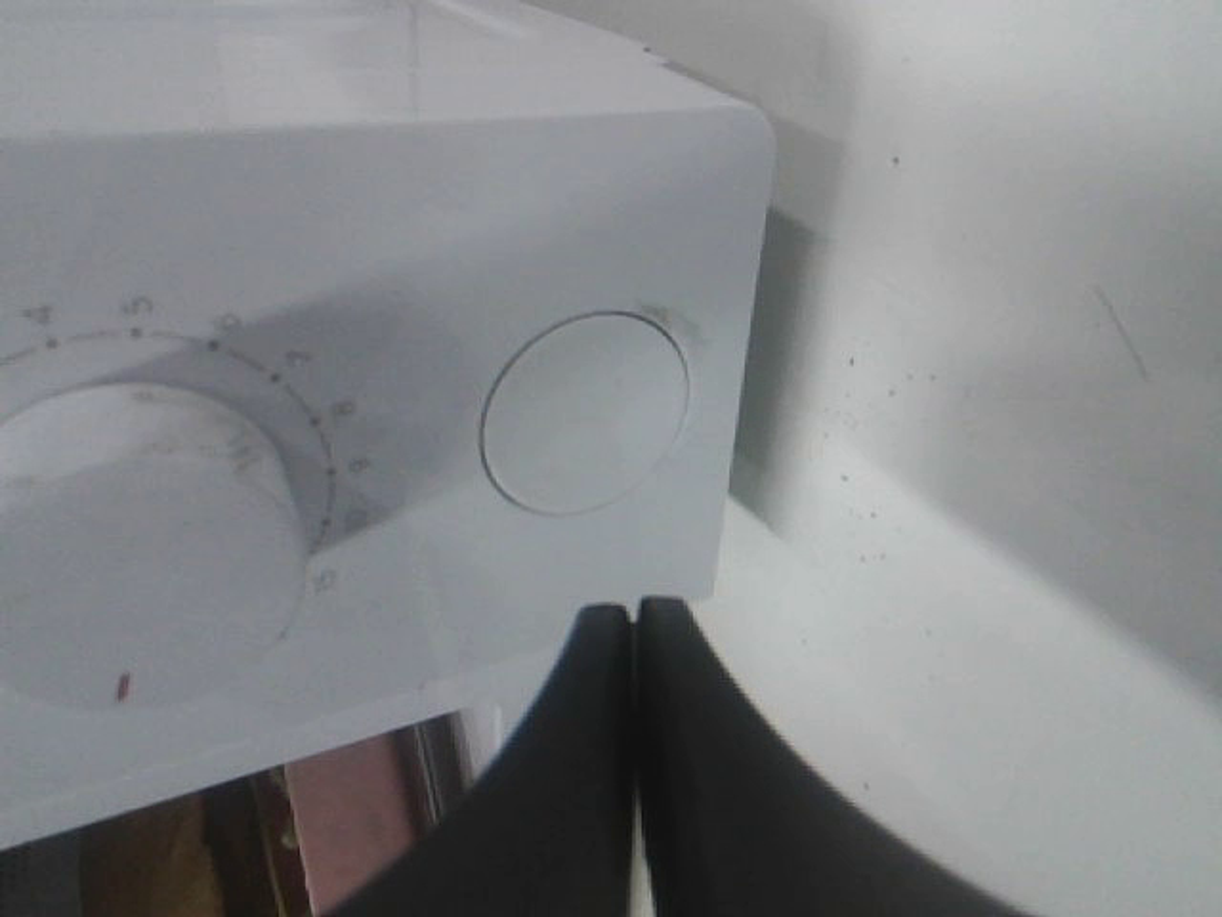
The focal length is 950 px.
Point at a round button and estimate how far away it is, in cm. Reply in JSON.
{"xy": [583, 409], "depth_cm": 14.5}
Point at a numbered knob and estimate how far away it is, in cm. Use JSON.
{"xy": [144, 518], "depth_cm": 10.4}
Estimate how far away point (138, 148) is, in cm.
10.2
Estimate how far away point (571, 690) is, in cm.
9.4
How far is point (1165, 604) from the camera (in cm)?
11.5
